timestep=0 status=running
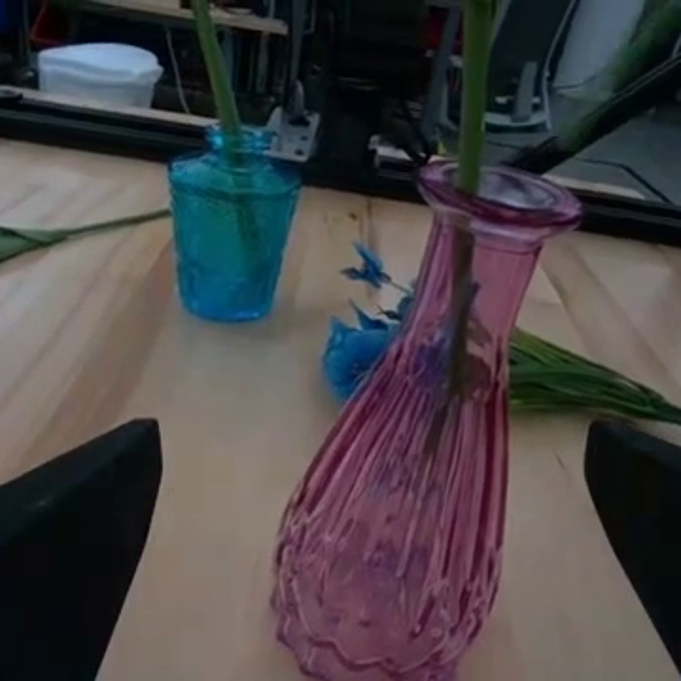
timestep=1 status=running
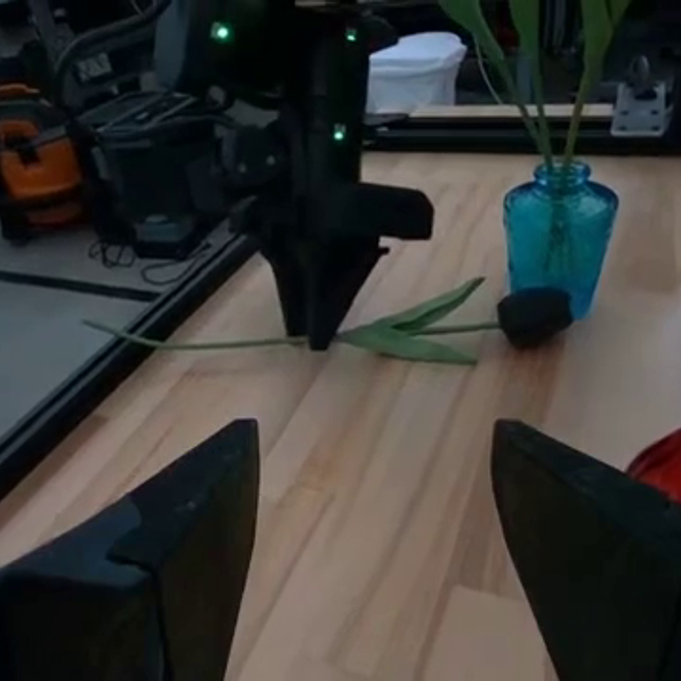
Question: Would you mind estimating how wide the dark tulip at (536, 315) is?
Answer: Roughly 46 millimetres.

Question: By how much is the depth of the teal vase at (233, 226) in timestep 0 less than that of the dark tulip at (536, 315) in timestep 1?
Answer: 73 millimetres.

